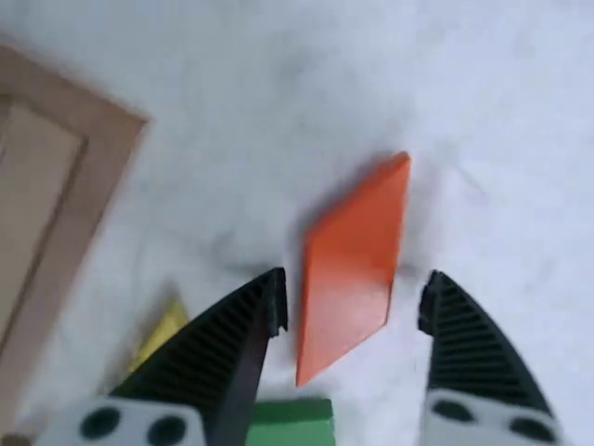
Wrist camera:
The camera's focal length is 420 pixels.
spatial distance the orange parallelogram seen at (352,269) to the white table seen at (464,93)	55 millimeters
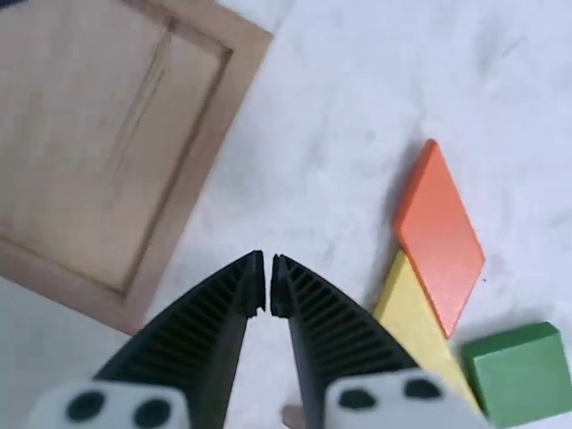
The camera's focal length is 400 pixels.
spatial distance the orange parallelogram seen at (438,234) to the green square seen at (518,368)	61 millimeters
